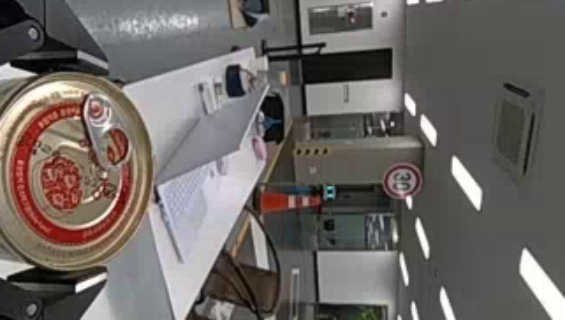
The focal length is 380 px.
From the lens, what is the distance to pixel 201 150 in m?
0.878

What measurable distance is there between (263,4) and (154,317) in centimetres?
486.9

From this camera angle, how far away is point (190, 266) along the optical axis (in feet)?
3.335

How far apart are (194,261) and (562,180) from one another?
310.4cm

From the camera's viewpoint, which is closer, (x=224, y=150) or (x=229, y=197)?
(x=224, y=150)

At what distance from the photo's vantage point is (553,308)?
10.051ft

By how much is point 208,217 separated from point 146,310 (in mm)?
706

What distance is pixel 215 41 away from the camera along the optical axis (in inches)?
148.00

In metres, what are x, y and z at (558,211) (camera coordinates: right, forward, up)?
(2.176, 3.029, -0.412)

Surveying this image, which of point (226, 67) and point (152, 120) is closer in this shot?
point (152, 120)

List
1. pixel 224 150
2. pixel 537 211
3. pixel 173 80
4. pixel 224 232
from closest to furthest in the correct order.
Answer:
1. pixel 224 150
2. pixel 173 80
3. pixel 224 232
4. pixel 537 211

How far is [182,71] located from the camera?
3.391 feet

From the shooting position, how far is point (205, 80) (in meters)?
1.198

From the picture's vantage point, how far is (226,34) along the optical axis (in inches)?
160.19

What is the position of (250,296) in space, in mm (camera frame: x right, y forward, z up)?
(-155, 1832, -666)

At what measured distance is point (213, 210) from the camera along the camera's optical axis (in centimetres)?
122.6

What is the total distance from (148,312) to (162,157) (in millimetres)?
488
